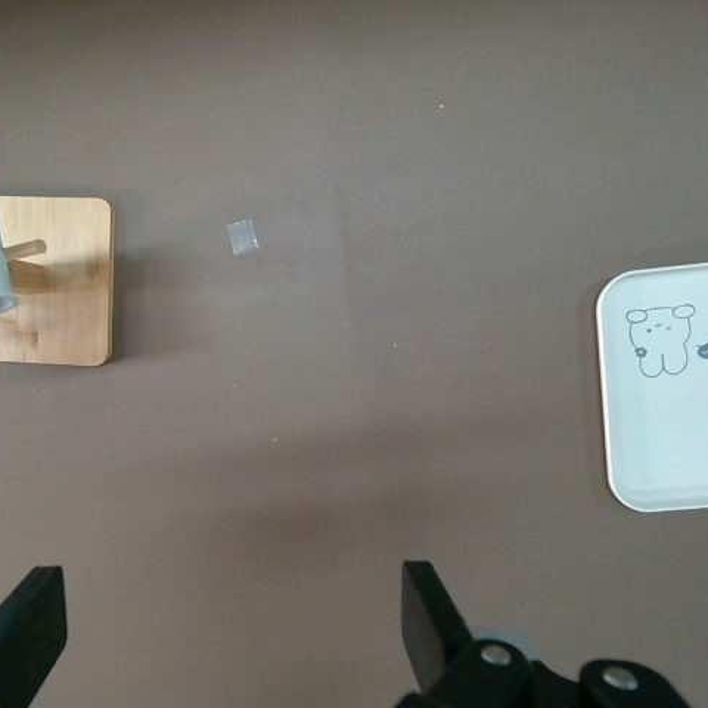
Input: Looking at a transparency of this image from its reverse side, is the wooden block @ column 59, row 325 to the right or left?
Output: right
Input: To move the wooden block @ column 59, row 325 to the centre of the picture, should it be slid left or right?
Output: right
